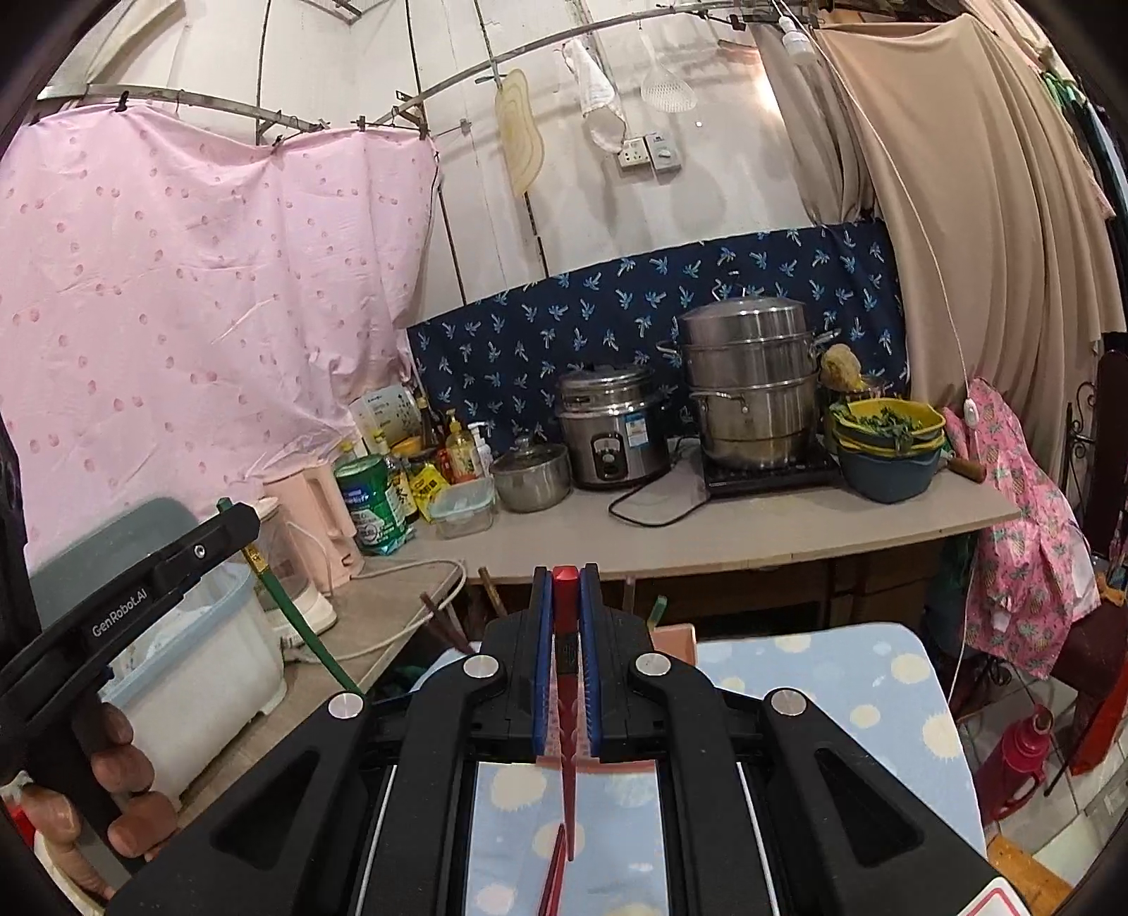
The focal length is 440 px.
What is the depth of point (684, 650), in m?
0.370
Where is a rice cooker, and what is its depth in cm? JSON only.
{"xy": [608, 411], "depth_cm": 92.4}
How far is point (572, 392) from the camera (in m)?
0.957
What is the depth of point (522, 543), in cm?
84.7
